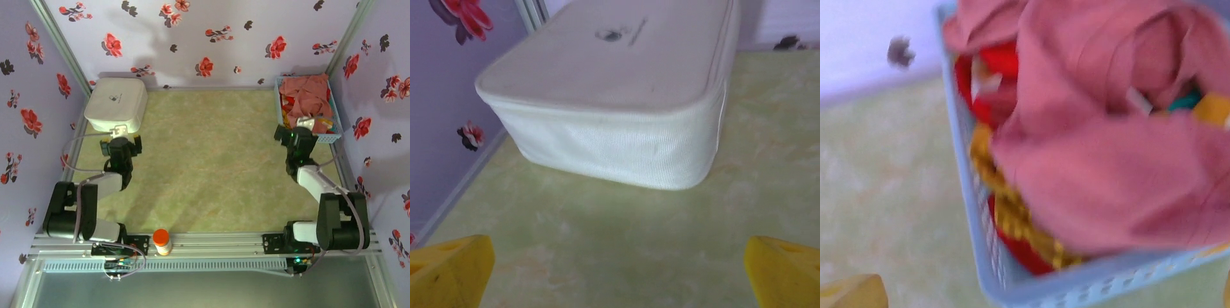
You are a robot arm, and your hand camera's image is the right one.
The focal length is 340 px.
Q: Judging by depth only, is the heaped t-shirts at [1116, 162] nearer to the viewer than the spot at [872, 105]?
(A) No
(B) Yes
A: (B) Yes
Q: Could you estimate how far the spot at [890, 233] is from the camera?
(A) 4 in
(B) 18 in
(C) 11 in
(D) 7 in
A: (C) 11 in
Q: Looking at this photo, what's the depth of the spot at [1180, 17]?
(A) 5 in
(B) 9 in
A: (B) 9 in
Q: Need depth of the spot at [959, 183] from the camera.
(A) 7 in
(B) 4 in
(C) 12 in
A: (C) 12 in
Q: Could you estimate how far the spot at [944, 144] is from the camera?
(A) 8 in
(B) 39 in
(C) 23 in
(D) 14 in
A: (D) 14 in
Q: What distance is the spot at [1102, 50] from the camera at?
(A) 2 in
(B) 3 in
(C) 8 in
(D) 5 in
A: (C) 8 in
